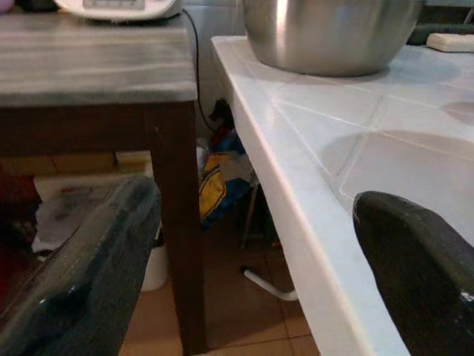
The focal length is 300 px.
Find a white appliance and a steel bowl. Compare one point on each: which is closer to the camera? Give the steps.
White appliance: pixel (153, 11), depth: about 61.0 cm
Steel bowl: pixel (321, 37), depth: about 35.8 cm
Compare the depths: 35.8 < 61.0
Closer to the camera: steel bowl
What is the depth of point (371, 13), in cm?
33.1
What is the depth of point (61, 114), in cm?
33.1
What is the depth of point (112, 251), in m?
0.064
